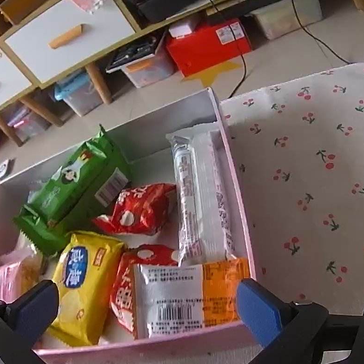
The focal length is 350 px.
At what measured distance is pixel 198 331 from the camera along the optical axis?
0.520 ft

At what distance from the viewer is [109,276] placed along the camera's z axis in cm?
23.1

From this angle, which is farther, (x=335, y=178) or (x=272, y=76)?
(x=272, y=76)

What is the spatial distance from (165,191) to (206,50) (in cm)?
79.1

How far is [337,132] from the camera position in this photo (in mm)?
252

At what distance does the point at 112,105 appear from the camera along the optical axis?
112.3 cm

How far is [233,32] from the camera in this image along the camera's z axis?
2.954 feet

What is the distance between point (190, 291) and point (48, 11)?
3.029 ft

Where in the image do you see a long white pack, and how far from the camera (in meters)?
(189,197), 0.234 meters

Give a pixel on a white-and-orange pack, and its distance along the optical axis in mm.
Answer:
[185,299], 190 mm

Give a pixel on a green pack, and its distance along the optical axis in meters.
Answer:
(78,187), 0.269 meters

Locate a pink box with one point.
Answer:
[235, 190]

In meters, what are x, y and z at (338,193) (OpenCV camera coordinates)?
(0.107, 0.007, 0.220)

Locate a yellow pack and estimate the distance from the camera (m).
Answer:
(83, 285), 0.231 m

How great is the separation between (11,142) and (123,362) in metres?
1.360

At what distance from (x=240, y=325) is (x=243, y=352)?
0.045 metres

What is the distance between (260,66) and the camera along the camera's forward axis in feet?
2.907

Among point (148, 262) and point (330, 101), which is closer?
point (148, 262)

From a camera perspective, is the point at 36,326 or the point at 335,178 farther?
the point at 335,178

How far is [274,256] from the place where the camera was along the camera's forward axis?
0.216m

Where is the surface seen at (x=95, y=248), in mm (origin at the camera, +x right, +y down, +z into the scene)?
(-62, 48, 243)

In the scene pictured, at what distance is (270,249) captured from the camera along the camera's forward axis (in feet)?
0.721
